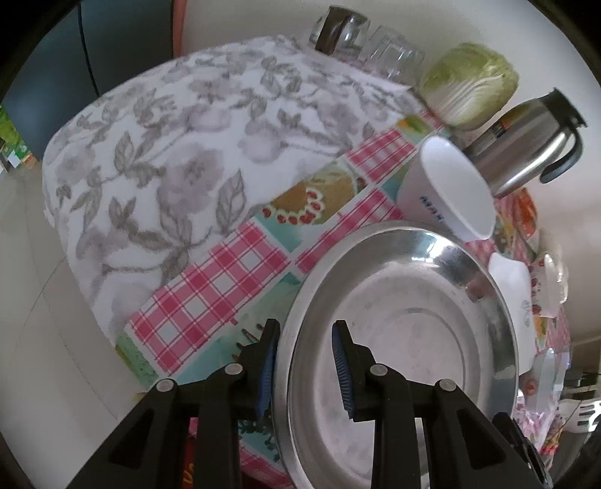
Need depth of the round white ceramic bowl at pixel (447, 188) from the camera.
~22.9 cm
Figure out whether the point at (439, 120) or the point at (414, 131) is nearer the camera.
the point at (414, 131)
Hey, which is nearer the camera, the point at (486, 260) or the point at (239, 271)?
the point at (239, 271)
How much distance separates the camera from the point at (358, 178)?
~21.6 cm
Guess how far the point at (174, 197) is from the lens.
~16.3 cm
